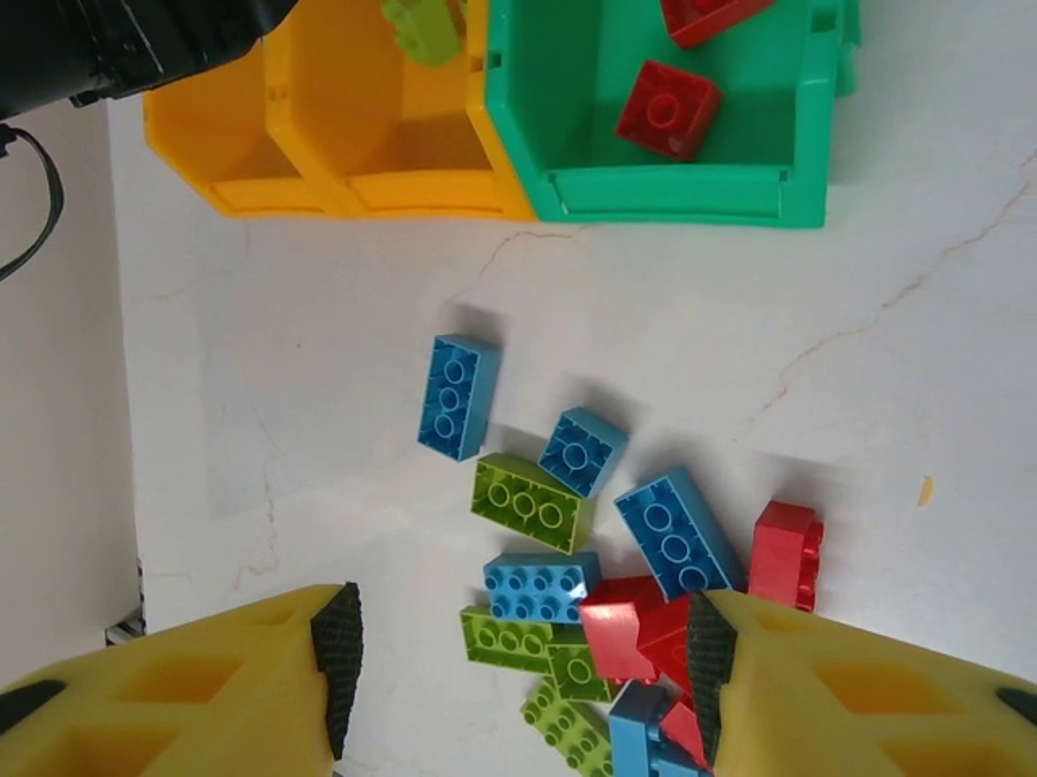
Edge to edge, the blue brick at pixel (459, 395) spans 3.8 cm.
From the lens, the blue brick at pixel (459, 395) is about 34.3 cm away.
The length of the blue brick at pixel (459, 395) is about 6.7 cm.
